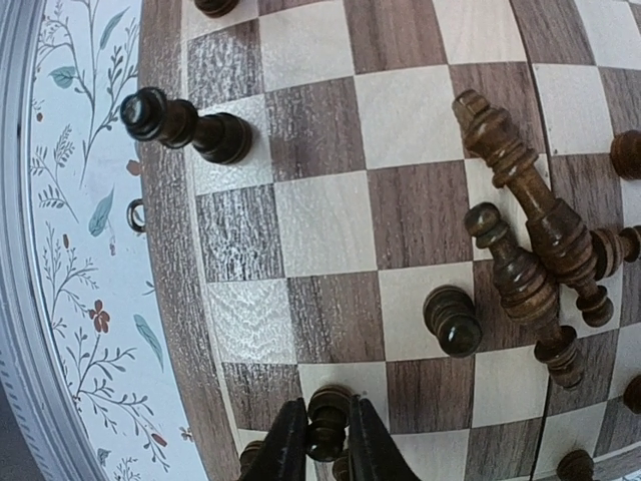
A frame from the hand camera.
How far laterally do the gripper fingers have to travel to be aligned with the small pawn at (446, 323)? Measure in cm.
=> Best guess: 2.8 cm right.
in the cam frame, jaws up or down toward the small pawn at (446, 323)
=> Move up in the image.
